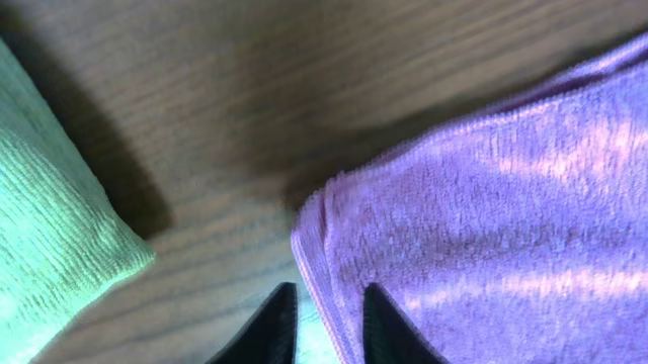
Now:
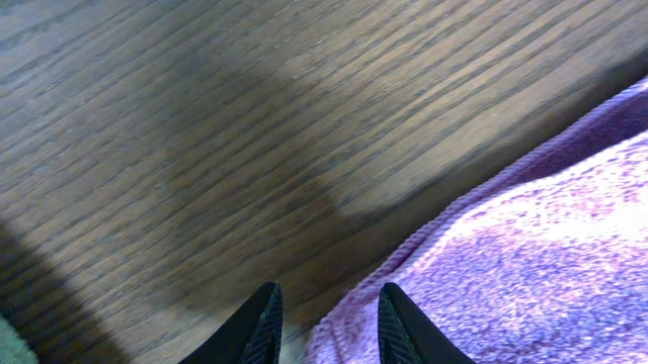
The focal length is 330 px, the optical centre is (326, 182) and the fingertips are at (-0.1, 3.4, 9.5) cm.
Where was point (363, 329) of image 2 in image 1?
[345, 208]
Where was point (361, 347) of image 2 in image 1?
[341, 221]
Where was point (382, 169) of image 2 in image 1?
[380, 99]
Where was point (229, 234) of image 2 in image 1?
[257, 127]
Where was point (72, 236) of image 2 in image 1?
[137, 109]
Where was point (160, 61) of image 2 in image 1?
out of view
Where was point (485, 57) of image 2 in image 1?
[481, 23]
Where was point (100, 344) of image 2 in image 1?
[149, 191]
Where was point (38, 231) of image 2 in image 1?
[112, 101]
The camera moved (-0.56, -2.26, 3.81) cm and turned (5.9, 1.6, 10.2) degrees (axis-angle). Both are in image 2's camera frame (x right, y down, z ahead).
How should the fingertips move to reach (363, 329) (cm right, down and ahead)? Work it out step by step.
Same point in image 1: (345, 208)
Lens distortion: small
Without the rotation = (345, 208) rotated by (-5.9, -1.6, -10.2) degrees = (343, 239)
Shift in y = 239 - 329 = -90 px
Pixels from centre = 239 - 182 = 57 px
Depth = (focal length * move down - pixels from centre * move ahead) / shift = (330 * (-2.26) - 57 * 3.81) / (-90) = (-745.8 - 217.17) / (-90) = -962.97 / (-90) = 10.7 cm
Right of the camera = (x - centre x) * depth / focal length = (363 - 326) * 10.7 / 330 = 1.2 cm
Down from the camera = (y - centre y) * depth / focal length = (329 - 182) * 10.7 / 330 = 4.8 cm
From the fingertips = (right, down, depth) - fingertips = (1.2, 4.8, 10.7) - (-0.1, 3.4, 9.5) = (1.3, 1.4, 1.2) cm
If I closed now, would that point be between the fingertips? maybe
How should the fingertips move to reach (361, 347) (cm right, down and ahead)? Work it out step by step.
Same point in image 1: (341, 221)
Lens distortion: small
Without the rotation = (341, 221) rotated by (-5.9, -1.6, -10.2) degrees = (342, 253)
Shift in y = 253 - 347 = -94 px
Pixels from centre = 253 - 182 = 71 px
Depth = (focal length * move down - pixels from centre * move ahead) / shift = (330 * (-2.26) - 71 * 3.81) / (-94) = (-745.8 - 270.51) / (-94) = -1016.31 / (-94) = 10.8 cm
Right of the camera = (x - centre x) * depth / focal length = (361 - 326) * 10.8 / 330 = 1.1 cm
Down from the camera = (y - centre y) * depth / focal length = (347 - 182) * 10.8 / 330 = 5.4 cm
From the fingertips = (right, down, depth) - fingertips = (1.1, 5.4, 10.8) - (-0.1, 3.4, 9.5) = (1.2, 2.0, 1.3) cm
If I closed now, would that point be between the fingertips? no
